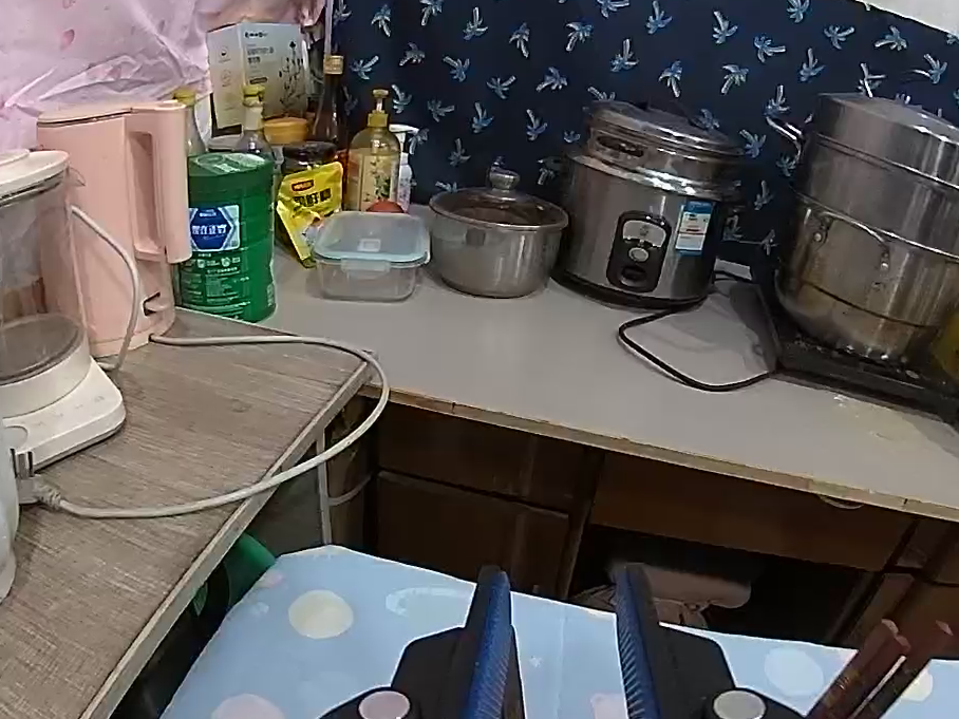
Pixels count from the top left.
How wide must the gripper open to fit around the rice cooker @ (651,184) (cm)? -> 22.8 centimetres
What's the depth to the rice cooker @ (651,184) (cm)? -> 79.9 centimetres
